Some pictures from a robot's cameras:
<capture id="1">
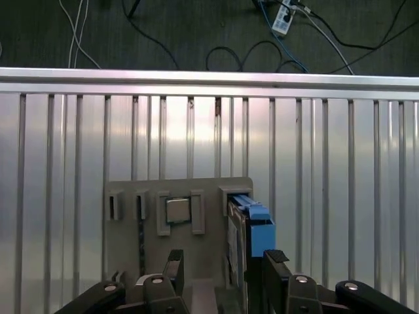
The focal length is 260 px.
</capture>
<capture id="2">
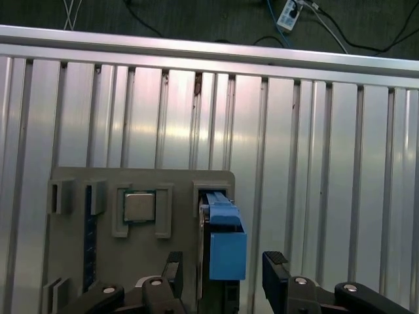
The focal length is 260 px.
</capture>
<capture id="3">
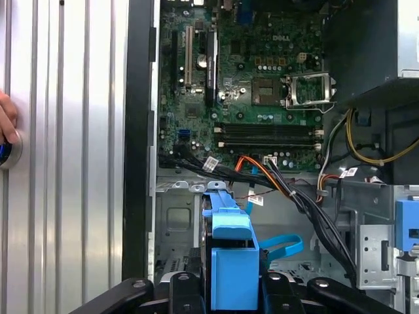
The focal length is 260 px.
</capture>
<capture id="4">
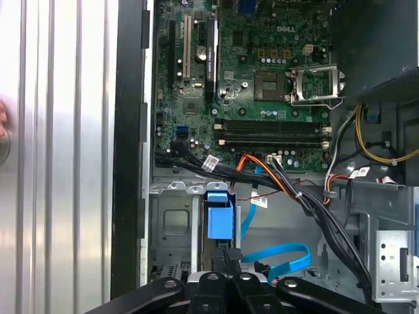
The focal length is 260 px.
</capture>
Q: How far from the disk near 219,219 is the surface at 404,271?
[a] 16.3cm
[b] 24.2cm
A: a
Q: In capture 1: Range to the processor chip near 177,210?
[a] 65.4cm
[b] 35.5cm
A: b
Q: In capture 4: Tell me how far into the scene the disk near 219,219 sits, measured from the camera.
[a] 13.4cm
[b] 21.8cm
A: b
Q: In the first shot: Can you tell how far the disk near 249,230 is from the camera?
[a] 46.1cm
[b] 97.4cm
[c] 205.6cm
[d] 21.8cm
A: d
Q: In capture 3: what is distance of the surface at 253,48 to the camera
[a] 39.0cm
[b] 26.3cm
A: a
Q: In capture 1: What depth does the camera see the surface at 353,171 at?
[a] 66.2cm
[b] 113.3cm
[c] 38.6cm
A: c
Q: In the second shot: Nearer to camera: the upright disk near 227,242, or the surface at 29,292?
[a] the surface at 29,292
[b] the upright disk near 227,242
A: b
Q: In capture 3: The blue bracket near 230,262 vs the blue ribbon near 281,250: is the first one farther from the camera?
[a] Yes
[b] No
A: b
